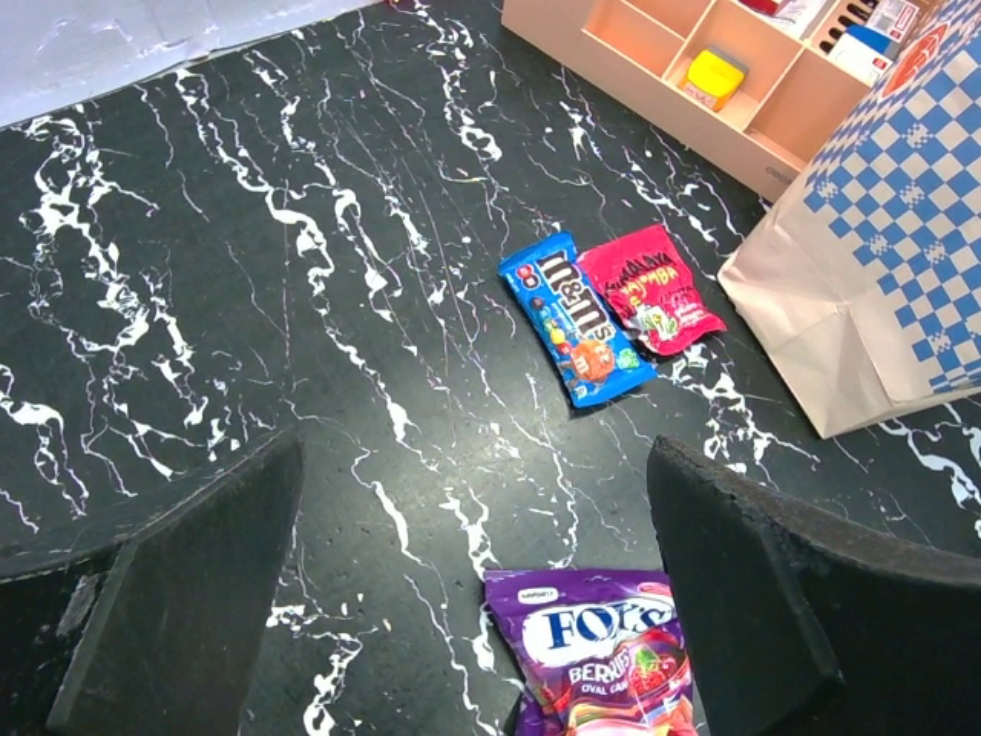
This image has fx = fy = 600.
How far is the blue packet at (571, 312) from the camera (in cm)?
46.0
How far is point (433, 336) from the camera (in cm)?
44.6
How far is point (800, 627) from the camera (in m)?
0.076
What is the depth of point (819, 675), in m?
0.072
